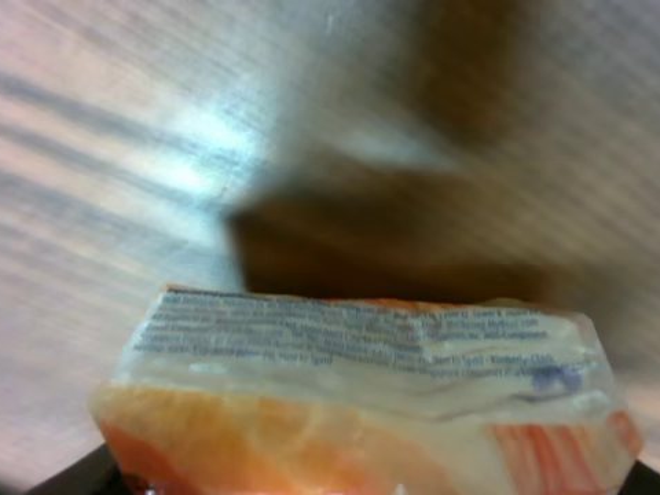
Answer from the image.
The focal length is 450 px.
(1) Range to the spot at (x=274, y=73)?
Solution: 6.8 cm
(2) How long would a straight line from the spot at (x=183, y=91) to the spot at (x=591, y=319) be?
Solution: 8.4 cm
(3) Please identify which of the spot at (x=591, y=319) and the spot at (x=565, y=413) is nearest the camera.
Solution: the spot at (x=565, y=413)
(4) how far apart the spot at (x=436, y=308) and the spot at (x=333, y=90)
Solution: 4.0 cm
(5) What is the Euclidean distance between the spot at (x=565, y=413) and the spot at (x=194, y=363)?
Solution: 5.4 cm
